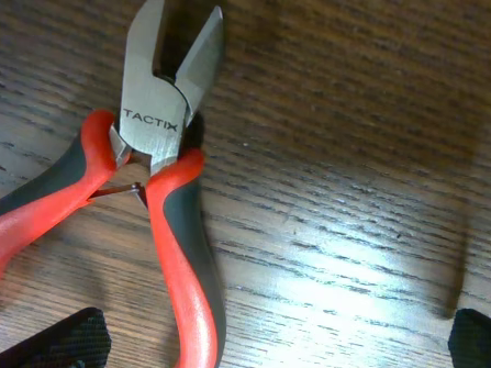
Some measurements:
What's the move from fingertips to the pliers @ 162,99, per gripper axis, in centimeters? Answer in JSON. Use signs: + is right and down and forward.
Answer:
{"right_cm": -2.1, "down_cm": -6.0, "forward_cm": -0.3}
